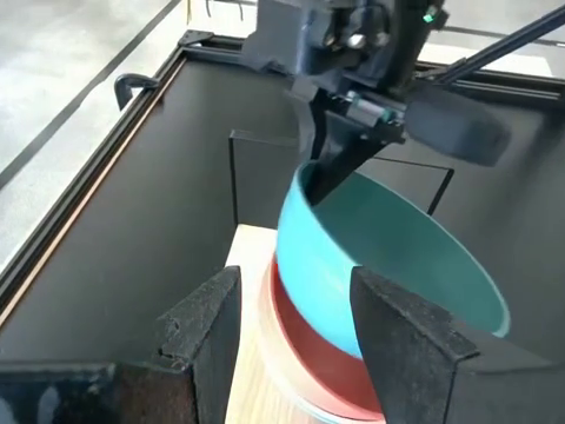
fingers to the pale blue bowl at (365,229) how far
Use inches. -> 7.3
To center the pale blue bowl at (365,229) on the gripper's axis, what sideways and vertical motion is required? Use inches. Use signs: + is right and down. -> [2.6, 2.0]
